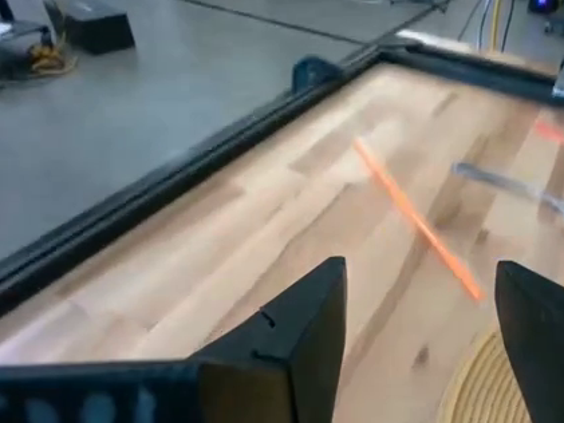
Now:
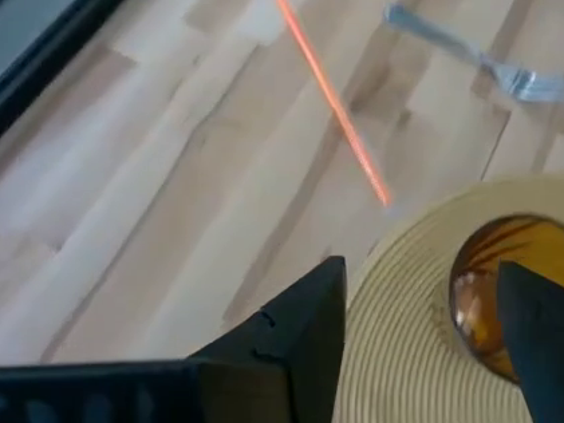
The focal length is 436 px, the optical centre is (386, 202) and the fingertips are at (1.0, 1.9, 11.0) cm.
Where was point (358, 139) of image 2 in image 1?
[445, 249]
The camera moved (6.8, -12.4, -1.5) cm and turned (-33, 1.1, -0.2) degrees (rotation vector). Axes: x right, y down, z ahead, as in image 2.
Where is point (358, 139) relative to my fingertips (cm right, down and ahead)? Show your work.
Same point in image 1: (445, 249)
Lens distortion: small
With the camera's turn undone = (445, 249) rotated by (33, -1.1, 0.2) degrees = (443, -18)
Parallax in y = -18 - 139 = -157 px
Pixels from centre = -18 - 202 = -220 px
Depth = (focal length * move down - pixels from centre * move ahead) / parallax = (436 * (-12.4) - (-220) * (-1.5)) / (-157) = (-5406.4 - 330) / (-157) = -5736.4 / (-157) = 36.5 cm
Right of the camera = (x - centre x) * depth / focal length = (358 - 386) * 36.5 / 436 = -2.3 cm
Down from the camera = (y - centre y) * depth / focal length = (139 - 202) * 36.5 / 436 = -5.3 cm
From the fingertips = (right, down, depth) - fingertips = (-2.3, -5.3, 36.5) - (1.0, 1.9, 11.0) = (-3.3, -7.2, 25.5) cm
Between the fingers? no
